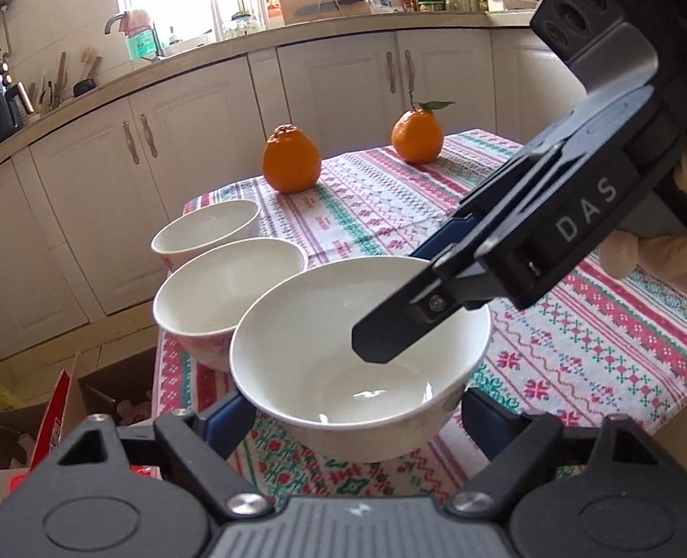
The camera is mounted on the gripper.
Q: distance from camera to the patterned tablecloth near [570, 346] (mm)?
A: It's roughly 214 mm from the lens.
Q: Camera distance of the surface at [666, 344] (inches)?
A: 7.4 in from the camera.
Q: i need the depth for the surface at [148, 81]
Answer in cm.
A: About 88.0 cm from the camera.
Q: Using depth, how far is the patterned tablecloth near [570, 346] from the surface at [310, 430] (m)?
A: Around 0.190 m.
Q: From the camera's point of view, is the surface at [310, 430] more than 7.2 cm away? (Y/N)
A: Y
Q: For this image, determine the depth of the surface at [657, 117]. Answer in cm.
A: 7.1 cm, roughly.
